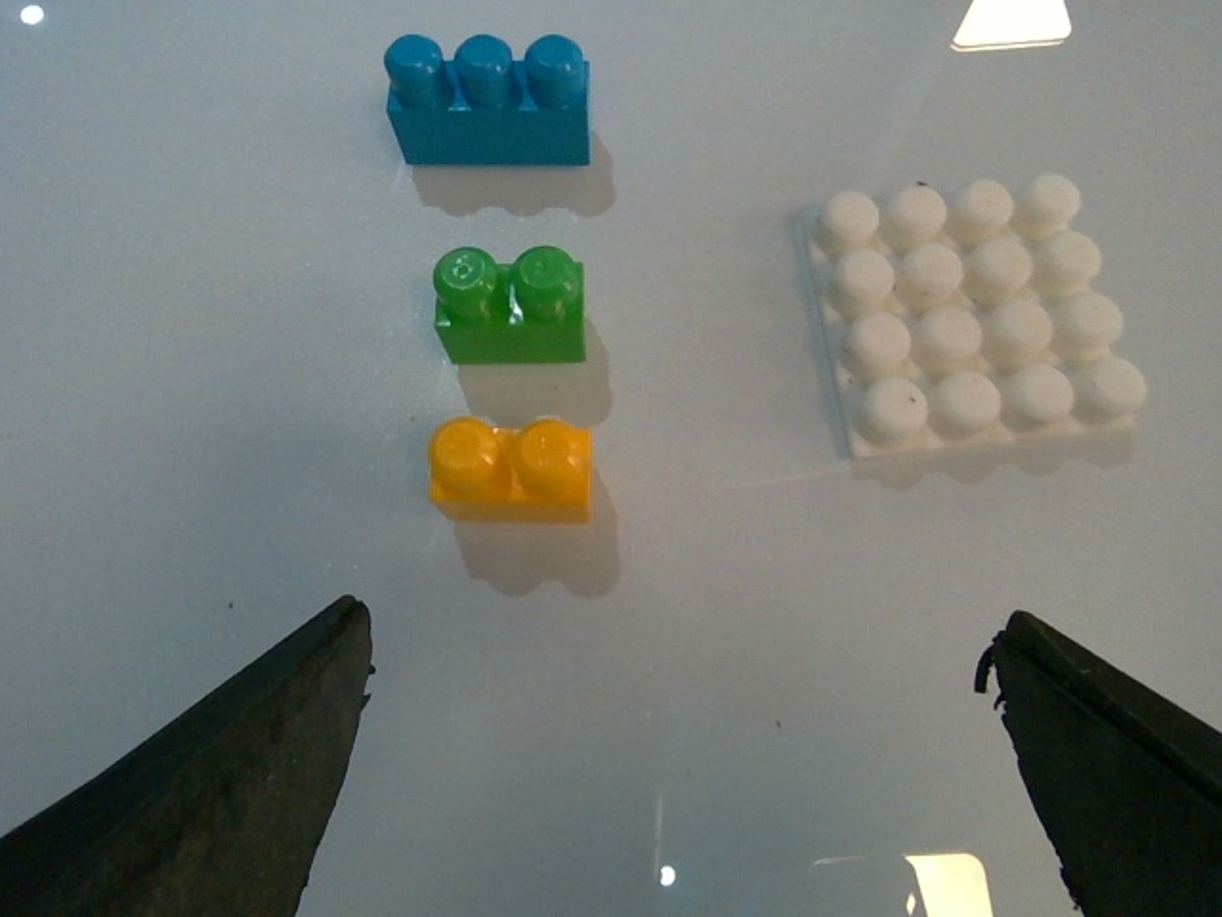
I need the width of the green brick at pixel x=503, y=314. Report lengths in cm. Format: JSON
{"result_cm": 6}

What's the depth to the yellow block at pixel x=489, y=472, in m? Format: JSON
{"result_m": 0.28}

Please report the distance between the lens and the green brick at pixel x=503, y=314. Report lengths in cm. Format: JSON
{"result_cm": 31}

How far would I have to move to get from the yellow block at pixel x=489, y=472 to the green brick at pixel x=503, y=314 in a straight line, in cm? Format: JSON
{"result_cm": 7}

